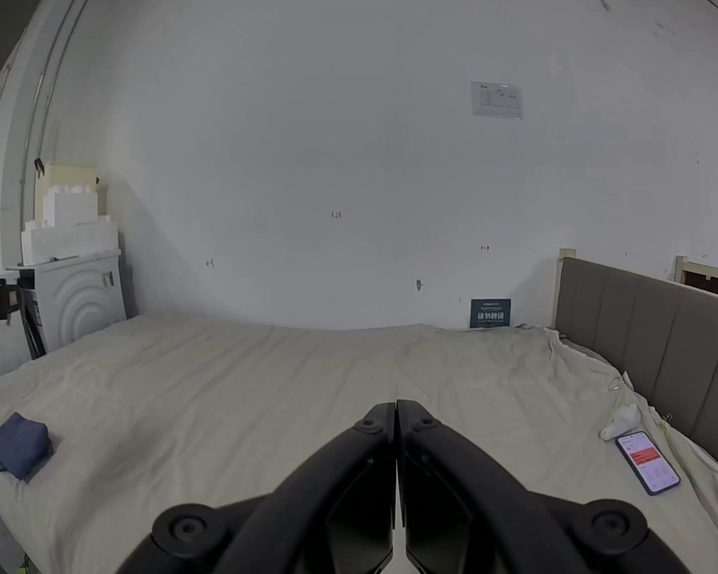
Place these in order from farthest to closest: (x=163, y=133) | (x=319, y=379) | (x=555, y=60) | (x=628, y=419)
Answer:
1. (x=163, y=133)
2. (x=555, y=60)
3. (x=319, y=379)
4. (x=628, y=419)

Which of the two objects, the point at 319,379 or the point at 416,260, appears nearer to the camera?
the point at 319,379

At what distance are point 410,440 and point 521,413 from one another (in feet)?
2.080

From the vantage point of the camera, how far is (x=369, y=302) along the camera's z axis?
124.1cm

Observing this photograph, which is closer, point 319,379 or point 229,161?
point 319,379

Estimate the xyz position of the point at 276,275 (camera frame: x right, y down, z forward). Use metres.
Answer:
(-0.362, -0.047, 1.289)

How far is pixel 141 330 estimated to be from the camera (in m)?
1.112

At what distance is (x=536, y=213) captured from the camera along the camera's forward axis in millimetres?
1053

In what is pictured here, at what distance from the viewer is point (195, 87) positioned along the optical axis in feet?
3.870

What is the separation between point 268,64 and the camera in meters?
1.104

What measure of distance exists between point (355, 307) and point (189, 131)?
1.212 meters

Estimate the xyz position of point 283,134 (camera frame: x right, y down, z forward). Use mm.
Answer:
(-343, -651, 1163)

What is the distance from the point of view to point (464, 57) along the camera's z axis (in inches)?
37.89

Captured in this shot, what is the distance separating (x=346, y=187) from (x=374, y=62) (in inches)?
22.56

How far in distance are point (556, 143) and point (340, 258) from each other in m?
1.059

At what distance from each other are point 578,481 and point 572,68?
1563 mm

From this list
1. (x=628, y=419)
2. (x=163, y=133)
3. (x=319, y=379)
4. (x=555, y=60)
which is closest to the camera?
(x=628, y=419)

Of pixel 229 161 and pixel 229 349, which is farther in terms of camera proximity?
pixel 229 161

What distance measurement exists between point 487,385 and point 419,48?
1.318m

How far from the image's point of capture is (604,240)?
1.009 metres

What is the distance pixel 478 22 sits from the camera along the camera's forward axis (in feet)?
2.964

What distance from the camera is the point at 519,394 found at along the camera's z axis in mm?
626

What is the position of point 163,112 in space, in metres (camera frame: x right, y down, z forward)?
(-1.113, -0.922, 1.236)
